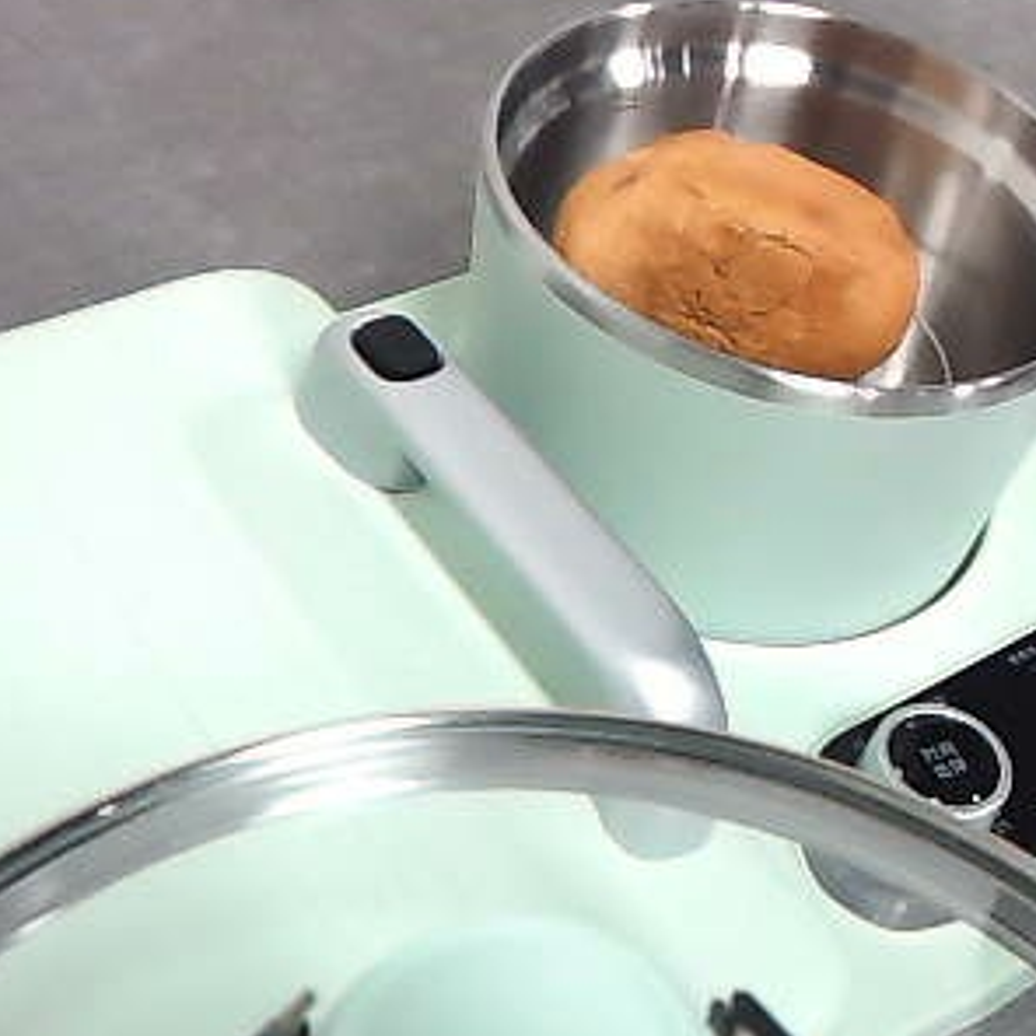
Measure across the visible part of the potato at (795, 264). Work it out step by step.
Physical size ~ 9.1 cm
Opposite edges: (568, 189), (920, 306)
Size in pixels = sqrt((920 - 568)**2 + (306 - 189)**2) = 371 px
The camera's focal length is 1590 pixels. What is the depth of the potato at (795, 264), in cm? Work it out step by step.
Distance = focal length * physical size / size in pixels = 1590 * 9.1 / 371 = 39.0 cm
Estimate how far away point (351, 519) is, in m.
0.37
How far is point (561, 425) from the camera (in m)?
0.37
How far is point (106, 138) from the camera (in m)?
0.59
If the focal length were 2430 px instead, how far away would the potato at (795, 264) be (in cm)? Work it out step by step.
Distance = focal length * physical size / size in pixels = 2430 * 9.1 / 371 = 59.6 cm
